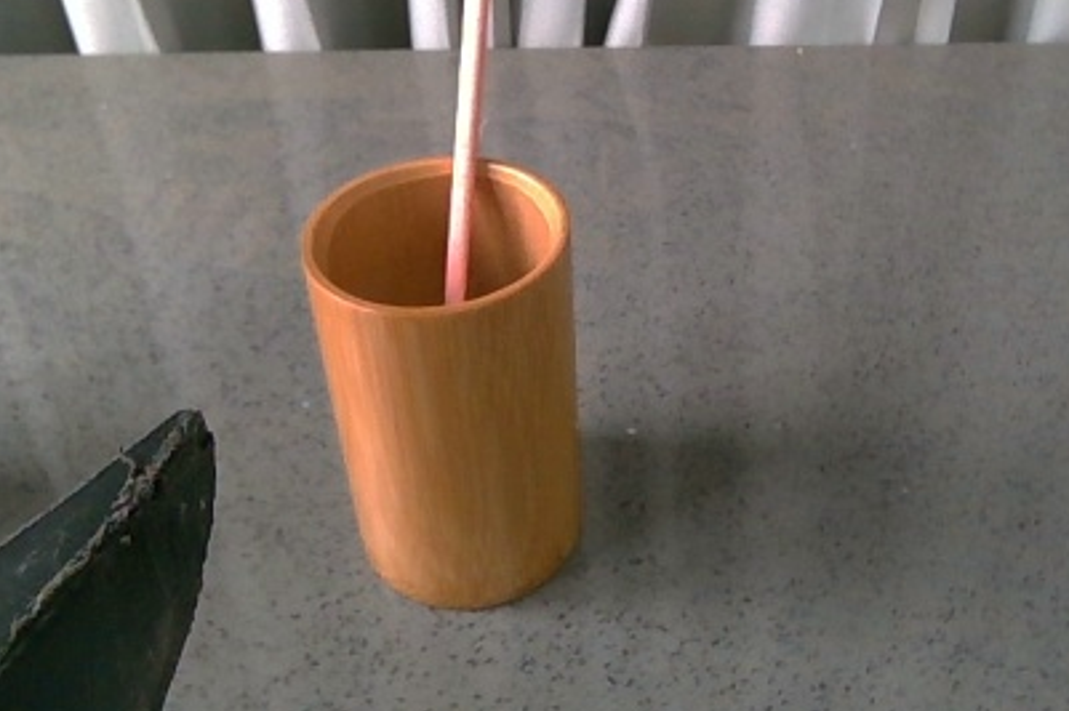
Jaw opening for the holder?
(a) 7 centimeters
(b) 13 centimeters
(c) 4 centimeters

(a) 7 centimeters

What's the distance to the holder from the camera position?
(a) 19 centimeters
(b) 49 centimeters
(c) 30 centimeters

(c) 30 centimeters

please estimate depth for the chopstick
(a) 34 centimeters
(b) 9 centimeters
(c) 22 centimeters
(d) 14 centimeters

(a) 34 centimeters

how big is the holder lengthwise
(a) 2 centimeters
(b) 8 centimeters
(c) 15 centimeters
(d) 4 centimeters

(c) 15 centimeters

